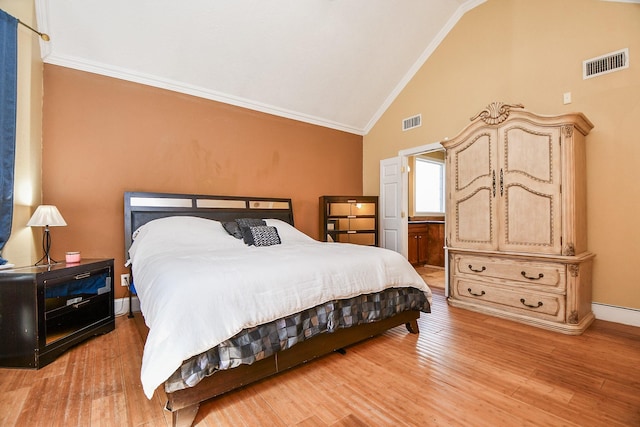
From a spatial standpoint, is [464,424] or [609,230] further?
[609,230]

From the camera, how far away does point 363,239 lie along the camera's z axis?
4.82 meters

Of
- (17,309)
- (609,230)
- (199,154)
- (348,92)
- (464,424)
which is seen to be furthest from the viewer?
(348,92)

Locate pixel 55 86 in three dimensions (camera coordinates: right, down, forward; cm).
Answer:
(-265, -127, 295)

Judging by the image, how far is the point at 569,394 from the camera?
171 centimetres

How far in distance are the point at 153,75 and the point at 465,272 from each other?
425 centimetres

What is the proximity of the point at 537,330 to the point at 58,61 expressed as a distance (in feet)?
17.4

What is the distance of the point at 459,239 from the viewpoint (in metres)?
3.46

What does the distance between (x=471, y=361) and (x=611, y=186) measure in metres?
2.35

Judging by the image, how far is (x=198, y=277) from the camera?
1.58 m

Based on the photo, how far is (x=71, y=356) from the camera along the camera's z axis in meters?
2.22

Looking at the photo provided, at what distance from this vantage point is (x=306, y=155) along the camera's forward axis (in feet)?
15.7

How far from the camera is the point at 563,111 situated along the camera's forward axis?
10.3ft

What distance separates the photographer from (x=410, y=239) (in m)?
5.71

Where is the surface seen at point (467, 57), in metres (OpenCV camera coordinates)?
(1.99, -2.11, 3.98)

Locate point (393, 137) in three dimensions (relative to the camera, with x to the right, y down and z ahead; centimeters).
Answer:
(124, -128, 497)

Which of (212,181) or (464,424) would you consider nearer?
(464,424)

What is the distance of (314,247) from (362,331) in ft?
2.94

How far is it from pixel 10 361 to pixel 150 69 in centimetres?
299

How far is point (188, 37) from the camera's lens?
321 cm

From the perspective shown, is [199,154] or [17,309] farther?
[199,154]

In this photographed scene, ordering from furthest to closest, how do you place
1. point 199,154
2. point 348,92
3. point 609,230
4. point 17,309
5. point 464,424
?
point 348,92 > point 199,154 > point 609,230 > point 17,309 > point 464,424

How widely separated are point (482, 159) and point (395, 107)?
2.12m
